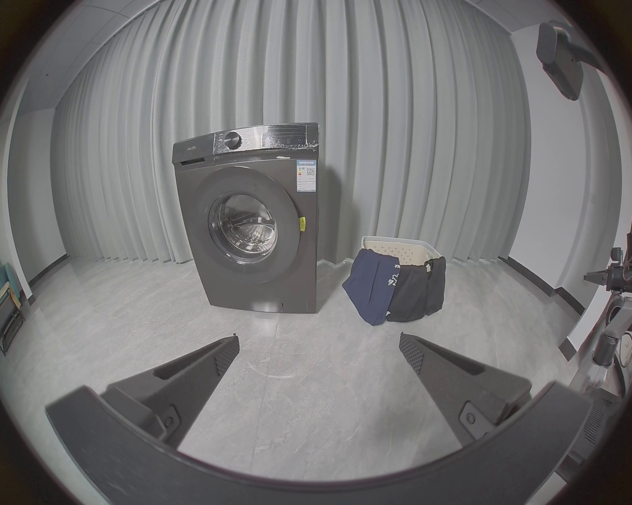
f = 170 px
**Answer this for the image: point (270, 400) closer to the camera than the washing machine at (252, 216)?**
Yes

